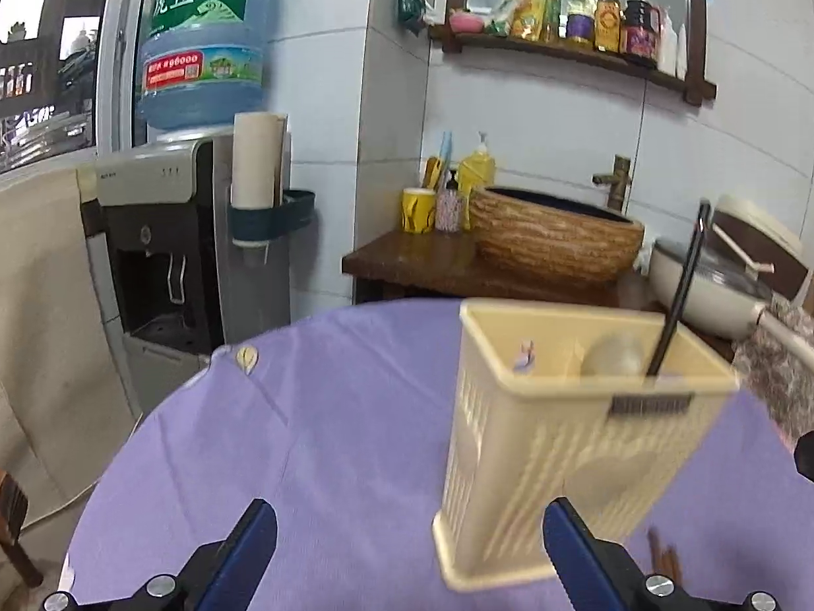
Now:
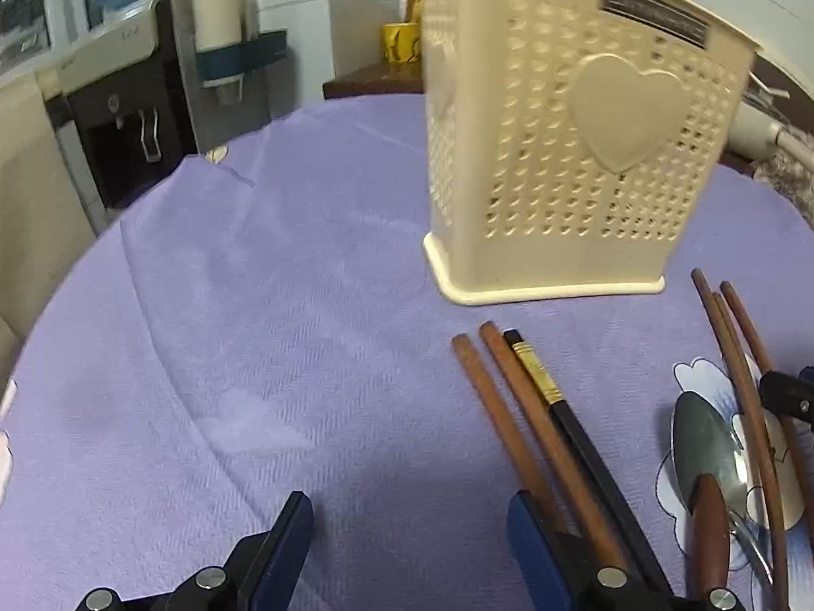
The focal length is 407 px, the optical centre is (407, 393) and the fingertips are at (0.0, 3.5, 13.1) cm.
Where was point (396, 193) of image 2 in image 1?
[413, 459]
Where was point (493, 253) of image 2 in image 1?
[487, 565]
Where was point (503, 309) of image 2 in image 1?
[489, 595]
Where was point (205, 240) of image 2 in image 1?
[248, 482]
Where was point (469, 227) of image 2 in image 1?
[471, 547]
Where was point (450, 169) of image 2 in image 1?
[463, 508]
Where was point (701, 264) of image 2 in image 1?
[659, 520]
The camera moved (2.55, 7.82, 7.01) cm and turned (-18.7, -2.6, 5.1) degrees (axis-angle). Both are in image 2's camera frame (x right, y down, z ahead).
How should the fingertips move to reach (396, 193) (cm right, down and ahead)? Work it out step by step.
Match in image 1: (413, 459)
Lens distortion: too large to triangulate
Estimated depth ~ 24.5 cm
Right of the camera ~ -0.7 cm
Down from the camera ~ -13.1 cm
Offset = (right, down, depth) - fingertips = (-0.7, -13.1, 24.5) - (0.0, 3.5, 13.1) = (-0.7, -16.6, 11.4) cm
Between the fingers? no
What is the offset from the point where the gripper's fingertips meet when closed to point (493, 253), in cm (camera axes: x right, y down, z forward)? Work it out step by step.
Match in image 1: (487, 565)
Lens distortion: too large to triangulate
Estimated depth ~ 16.2 cm
Right of the camera ~ 3.6 cm
Down from the camera ~ -5.9 cm
Offset = (right, down, depth) - fingertips = (3.6, -5.9, 16.2) - (0.0, 3.5, 13.1) = (3.6, -9.4, 3.1) cm
Between the fingers? no
